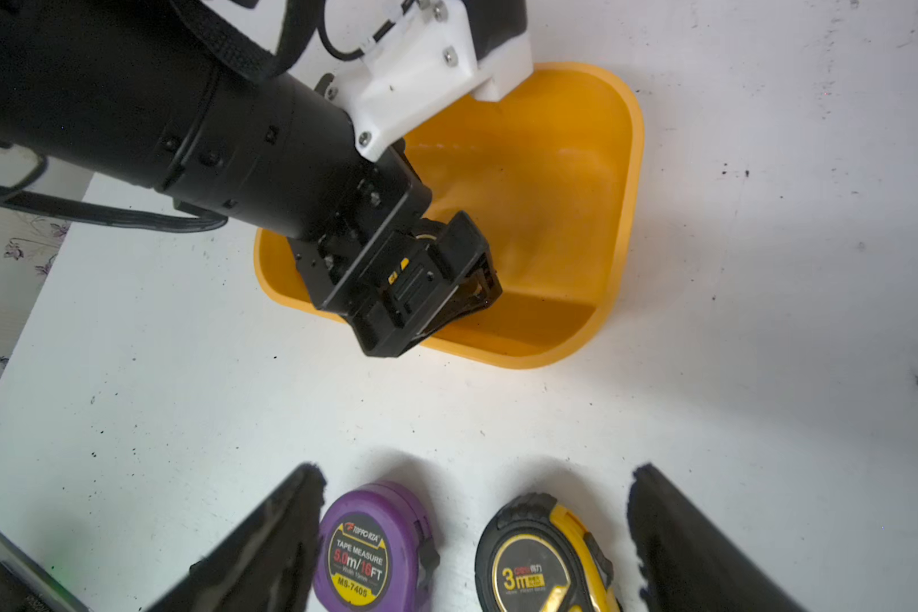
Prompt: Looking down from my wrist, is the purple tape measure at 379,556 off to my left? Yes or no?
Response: Yes

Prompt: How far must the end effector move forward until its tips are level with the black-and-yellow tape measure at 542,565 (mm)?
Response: ~41 mm

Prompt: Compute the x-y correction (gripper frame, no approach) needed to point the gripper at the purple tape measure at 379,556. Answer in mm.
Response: 50 mm left, 138 mm down

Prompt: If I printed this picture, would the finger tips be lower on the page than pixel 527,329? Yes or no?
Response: Yes

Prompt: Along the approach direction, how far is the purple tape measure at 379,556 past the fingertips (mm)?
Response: ~59 mm

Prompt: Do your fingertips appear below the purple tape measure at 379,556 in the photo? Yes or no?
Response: No

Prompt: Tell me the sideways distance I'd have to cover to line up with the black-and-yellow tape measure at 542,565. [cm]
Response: 3.4 cm right

